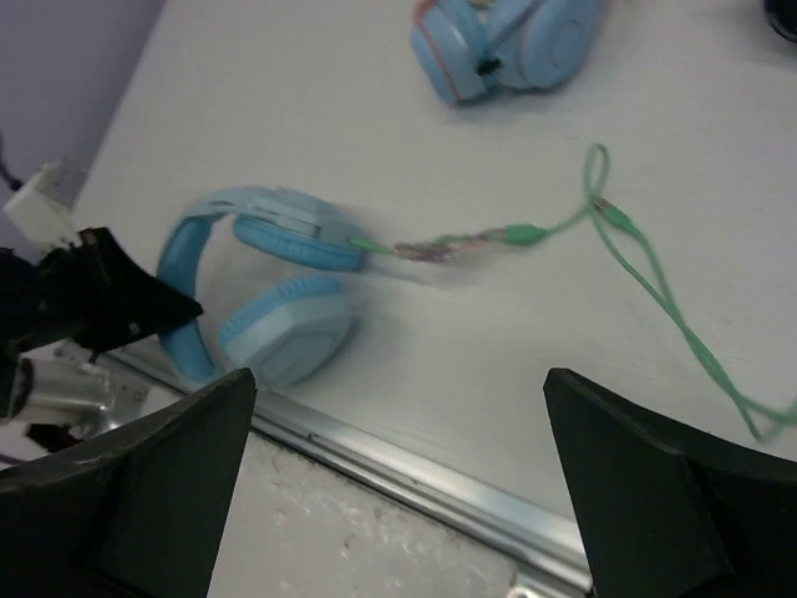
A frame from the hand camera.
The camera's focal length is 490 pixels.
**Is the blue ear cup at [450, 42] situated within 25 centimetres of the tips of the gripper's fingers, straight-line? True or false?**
false

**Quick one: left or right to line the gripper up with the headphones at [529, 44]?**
right

